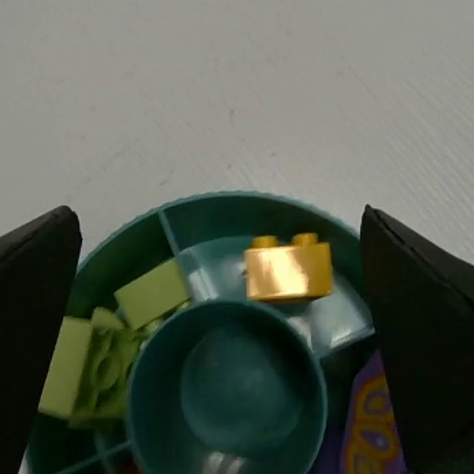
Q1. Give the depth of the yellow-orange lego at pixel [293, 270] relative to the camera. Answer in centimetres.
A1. 19.7 cm

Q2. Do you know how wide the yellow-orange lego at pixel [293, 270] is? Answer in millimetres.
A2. 19 mm

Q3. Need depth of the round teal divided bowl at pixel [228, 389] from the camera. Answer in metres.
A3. 0.185 m

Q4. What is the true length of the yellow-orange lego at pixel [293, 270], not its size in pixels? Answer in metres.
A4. 0.031 m

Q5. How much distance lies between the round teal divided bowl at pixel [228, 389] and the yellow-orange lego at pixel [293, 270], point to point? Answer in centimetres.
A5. 4.7 cm

